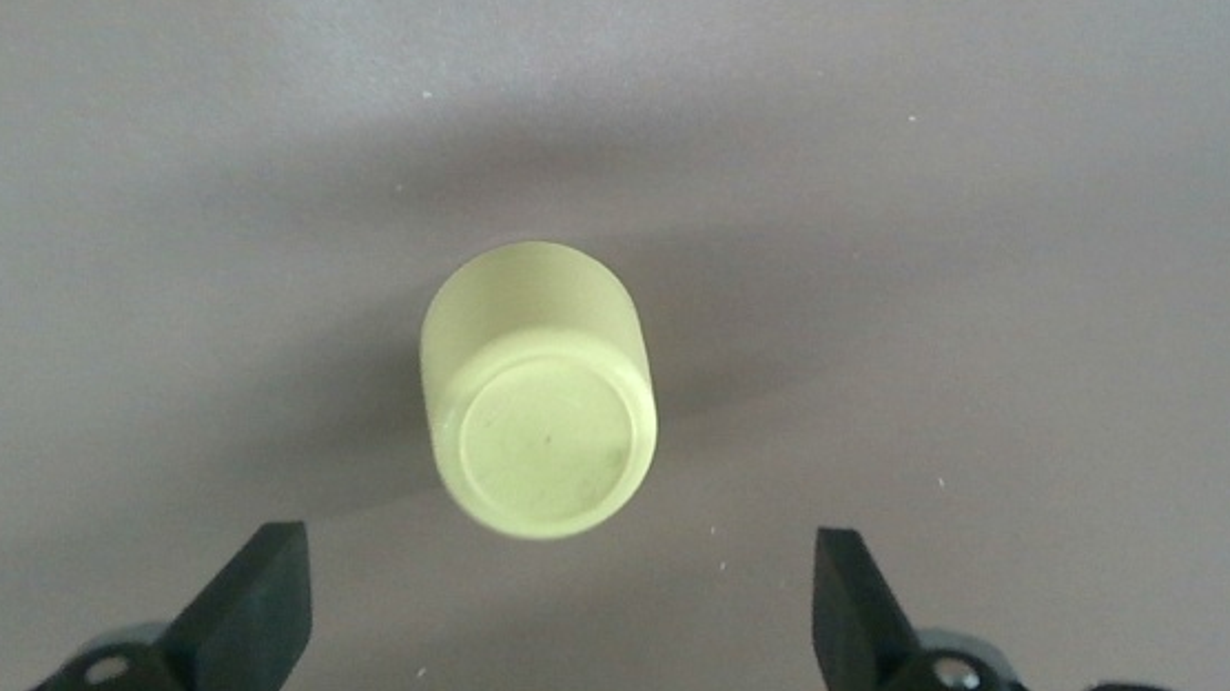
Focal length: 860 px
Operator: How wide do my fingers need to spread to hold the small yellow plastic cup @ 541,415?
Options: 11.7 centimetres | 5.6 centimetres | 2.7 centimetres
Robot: 5.6 centimetres
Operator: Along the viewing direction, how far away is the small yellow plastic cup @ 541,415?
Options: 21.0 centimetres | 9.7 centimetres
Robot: 21.0 centimetres
